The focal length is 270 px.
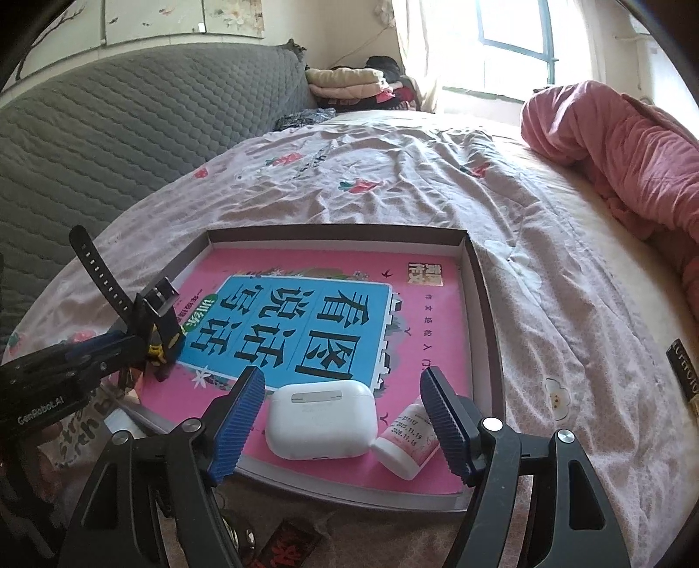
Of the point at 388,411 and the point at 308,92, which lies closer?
the point at 388,411

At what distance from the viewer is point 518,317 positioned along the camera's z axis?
17.3 centimetres

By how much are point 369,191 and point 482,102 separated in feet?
8.66

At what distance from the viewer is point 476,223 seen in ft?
0.96

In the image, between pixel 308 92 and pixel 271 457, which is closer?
pixel 271 457

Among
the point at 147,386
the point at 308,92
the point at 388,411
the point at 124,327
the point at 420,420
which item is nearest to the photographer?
the point at 420,420

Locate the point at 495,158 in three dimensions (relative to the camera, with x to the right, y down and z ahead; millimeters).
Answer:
(289, -271, 407)

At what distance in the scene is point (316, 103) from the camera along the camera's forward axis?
147.1 centimetres

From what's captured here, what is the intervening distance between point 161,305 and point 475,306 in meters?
0.20

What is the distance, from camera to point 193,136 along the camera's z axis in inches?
27.96

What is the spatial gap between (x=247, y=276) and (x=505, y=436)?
0.26 meters

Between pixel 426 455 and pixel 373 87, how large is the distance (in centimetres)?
188.0

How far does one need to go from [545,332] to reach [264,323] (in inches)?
8.63

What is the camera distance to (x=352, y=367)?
6.71 inches

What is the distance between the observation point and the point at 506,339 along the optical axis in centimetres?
16.9

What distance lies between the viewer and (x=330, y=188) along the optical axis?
1.293ft

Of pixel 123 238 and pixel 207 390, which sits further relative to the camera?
pixel 123 238

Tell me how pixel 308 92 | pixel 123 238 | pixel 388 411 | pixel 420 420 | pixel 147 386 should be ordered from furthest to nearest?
pixel 308 92 → pixel 123 238 → pixel 147 386 → pixel 388 411 → pixel 420 420

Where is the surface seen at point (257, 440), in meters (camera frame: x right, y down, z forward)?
(-0.051, 0.082, 0.136)

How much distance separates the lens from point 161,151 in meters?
0.60

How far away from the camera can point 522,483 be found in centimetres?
8.9

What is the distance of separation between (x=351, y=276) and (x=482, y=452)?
19.2cm

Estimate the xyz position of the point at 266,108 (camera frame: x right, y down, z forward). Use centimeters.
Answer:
(-38.3, -93.1, 102.8)
